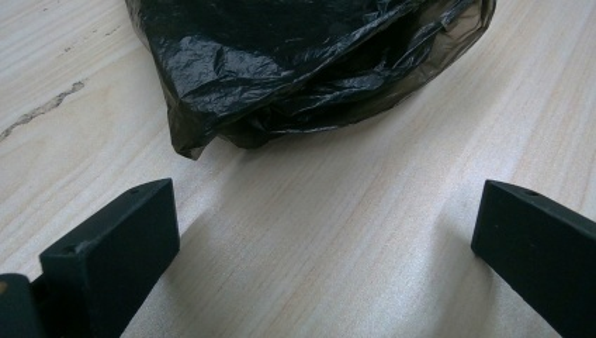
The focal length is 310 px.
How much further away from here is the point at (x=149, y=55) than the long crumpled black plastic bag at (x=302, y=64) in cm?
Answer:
5.3 centimeters
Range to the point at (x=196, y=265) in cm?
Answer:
9.6 centimeters
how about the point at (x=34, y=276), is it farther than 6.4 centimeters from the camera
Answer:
Yes
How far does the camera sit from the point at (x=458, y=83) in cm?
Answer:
12.9 centimeters
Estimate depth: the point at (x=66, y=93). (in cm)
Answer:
12.6 centimeters
